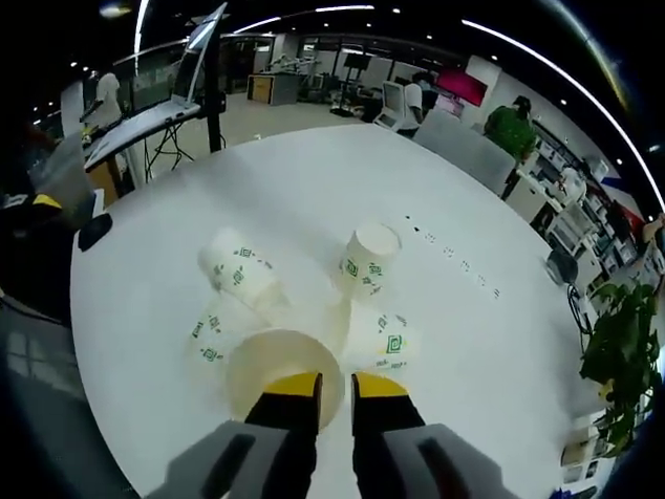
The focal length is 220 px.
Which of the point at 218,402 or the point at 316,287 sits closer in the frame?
the point at 218,402

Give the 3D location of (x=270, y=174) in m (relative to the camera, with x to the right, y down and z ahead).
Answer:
(-0.134, -0.163, 0.444)

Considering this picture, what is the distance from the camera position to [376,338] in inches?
7.03

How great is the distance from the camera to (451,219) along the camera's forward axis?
0.465m

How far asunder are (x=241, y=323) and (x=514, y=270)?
563 millimetres

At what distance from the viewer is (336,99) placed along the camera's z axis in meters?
4.126

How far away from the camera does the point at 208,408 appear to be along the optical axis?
15.1cm

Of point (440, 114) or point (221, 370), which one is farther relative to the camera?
point (440, 114)

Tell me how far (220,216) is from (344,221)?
0.695 feet

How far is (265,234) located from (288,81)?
15.914 ft

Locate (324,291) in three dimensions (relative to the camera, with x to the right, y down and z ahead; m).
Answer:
(-0.010, 0.054, 0.274)

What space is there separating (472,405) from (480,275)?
0.821 feet

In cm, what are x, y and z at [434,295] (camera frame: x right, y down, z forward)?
(15.5, 6.7, 30.3)

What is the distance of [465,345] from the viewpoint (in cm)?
25.1

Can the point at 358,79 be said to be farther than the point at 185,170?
Yes

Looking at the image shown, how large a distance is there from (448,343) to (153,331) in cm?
38.1

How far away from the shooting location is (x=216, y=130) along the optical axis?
0.497m

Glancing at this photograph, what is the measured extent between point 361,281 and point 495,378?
259mm

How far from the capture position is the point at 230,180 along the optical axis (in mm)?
409

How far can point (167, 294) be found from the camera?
224mm

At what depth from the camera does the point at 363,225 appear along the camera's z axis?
0.800 ft

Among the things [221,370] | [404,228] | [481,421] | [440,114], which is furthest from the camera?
[440,114]

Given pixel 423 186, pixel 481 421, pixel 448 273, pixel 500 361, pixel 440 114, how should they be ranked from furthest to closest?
pixel 440 114, pixel 423 186, pixel 448 273, pixel 500 361, pixel 481 421
